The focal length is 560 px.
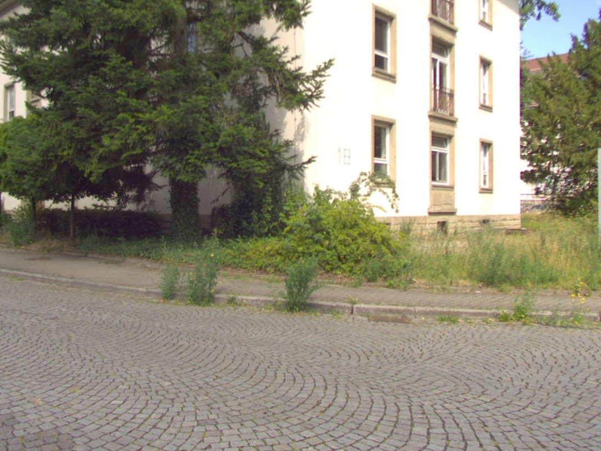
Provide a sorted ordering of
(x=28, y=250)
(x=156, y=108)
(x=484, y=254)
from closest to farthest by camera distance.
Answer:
(x=484, y=254) < (x=156, y=108) < (x=28, y=250)

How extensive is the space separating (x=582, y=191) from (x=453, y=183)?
12175mm

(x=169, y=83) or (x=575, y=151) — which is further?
(x=575, y=151)

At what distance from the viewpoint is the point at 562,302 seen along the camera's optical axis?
951 cm

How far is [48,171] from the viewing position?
12.3 meters

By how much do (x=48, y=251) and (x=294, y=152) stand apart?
7.72 meters

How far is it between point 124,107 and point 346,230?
5.19 metres

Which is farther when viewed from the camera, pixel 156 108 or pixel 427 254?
pixel 156 108

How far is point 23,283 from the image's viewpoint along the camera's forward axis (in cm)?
1117

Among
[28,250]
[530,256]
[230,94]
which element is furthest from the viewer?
[28,250]

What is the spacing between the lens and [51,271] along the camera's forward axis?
1214 cm

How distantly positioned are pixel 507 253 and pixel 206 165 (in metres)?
5.89

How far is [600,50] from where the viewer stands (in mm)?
29716

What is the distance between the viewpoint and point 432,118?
21041 mm

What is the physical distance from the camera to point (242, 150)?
11.8 meters

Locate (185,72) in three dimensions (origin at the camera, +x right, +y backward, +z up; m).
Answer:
(-2.52, -11.74, 3.25)

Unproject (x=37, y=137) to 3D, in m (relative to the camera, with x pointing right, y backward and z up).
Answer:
(-6.75, -13.42, 2.18)

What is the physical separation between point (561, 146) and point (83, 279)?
25.3 m

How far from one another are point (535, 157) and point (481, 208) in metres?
8.04

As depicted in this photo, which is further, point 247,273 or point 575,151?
point 575,151

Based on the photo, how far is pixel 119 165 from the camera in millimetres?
11472

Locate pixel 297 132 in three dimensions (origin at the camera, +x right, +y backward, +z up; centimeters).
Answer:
(-10, -1545, 252)

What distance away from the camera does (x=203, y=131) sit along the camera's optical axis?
464 inches
